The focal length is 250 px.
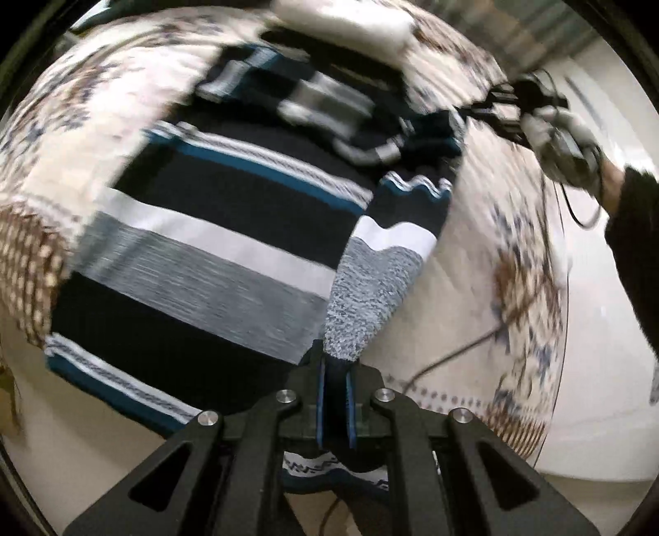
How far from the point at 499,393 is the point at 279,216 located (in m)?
0.405

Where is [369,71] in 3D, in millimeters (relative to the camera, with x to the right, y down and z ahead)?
(73, -396, 357)

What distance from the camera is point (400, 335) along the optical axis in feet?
0.888

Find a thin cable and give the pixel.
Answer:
[453, 355]

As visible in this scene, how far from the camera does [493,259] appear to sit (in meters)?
0.338

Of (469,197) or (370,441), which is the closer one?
(370,441)

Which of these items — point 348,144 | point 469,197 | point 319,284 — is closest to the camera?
point 319,284

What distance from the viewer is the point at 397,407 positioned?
72 mm

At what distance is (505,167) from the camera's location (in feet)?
1.357

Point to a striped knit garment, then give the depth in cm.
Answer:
(214, 248), 21.0 cm

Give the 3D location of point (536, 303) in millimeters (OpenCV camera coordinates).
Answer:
(394, 47, 366)

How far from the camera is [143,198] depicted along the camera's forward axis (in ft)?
0.657

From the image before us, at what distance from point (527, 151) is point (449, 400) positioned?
689mm

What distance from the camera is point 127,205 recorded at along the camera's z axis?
193 mm

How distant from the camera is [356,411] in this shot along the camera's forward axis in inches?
2.94

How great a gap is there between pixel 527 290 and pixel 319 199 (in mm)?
403

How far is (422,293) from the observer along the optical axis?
289 millimetres

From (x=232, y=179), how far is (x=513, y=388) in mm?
512

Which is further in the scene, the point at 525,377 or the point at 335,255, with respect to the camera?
the point at 525,377
